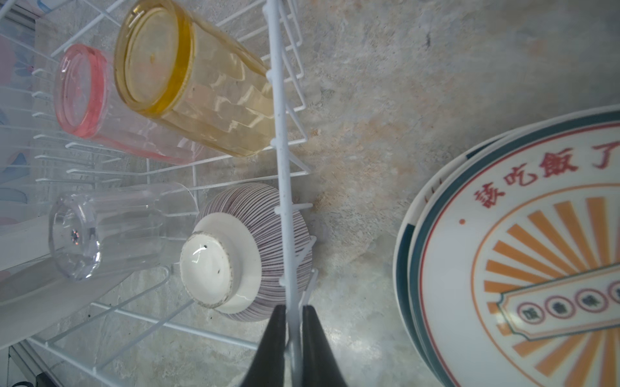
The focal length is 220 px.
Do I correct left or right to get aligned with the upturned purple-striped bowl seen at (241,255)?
Left for the upturned purple-striped bowl seen at (241,255).
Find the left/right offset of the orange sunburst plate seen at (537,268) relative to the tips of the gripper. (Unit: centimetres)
Maybe 13.5 cm to the right.
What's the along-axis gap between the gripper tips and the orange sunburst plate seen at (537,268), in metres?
Estimated 0.026 m.
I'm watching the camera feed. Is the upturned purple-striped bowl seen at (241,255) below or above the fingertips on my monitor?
The upturned purple-striped bowl seen at (241,255) appears above the fingertips in the image.
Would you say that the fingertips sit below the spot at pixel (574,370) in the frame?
No.
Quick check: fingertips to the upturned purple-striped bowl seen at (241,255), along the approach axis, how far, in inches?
1.8 in in the pointing direction.
